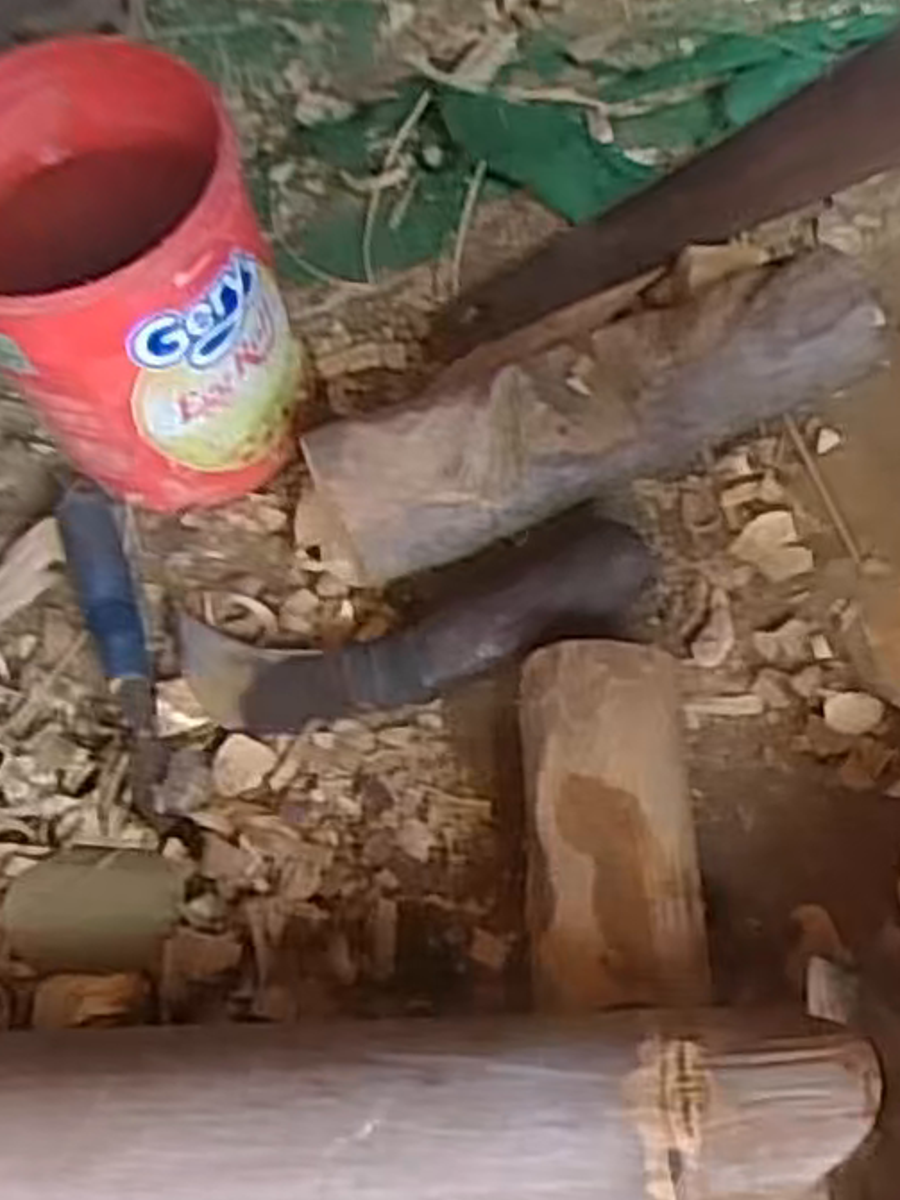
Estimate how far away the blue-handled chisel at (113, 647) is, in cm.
57.3
